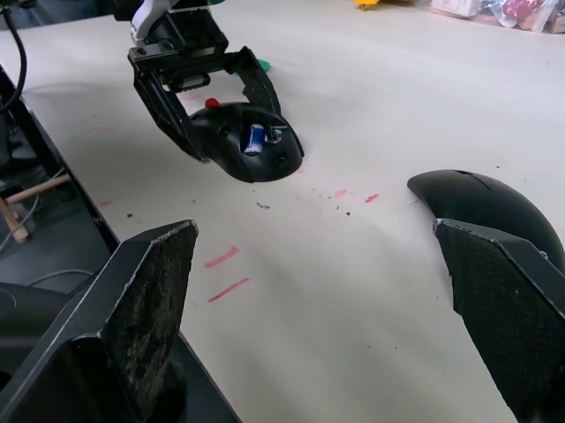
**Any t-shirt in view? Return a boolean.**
false

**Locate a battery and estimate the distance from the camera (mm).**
(253,138), 236 mm

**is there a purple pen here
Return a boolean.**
false

